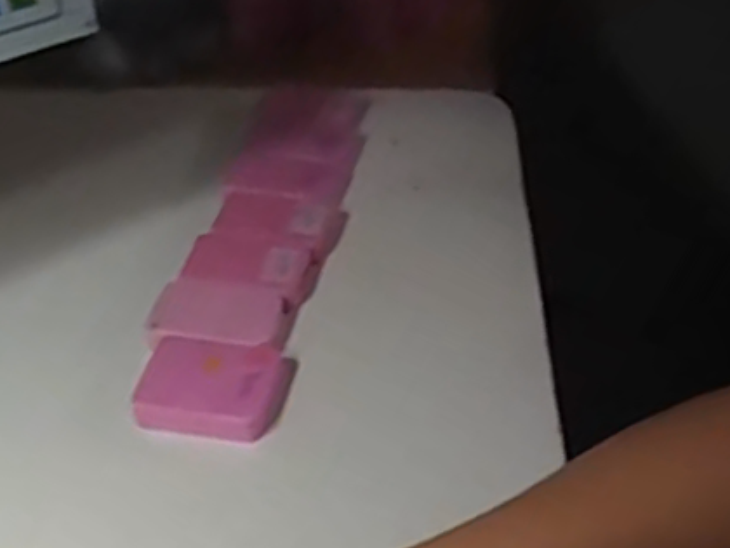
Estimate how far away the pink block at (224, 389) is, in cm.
53.1
